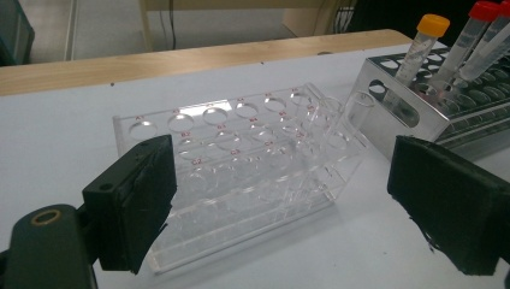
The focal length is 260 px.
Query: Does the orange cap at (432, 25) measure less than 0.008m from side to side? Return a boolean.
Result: False
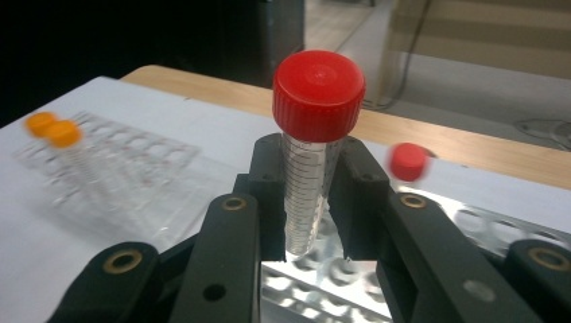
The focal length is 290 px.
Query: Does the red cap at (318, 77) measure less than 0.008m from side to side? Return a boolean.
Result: False
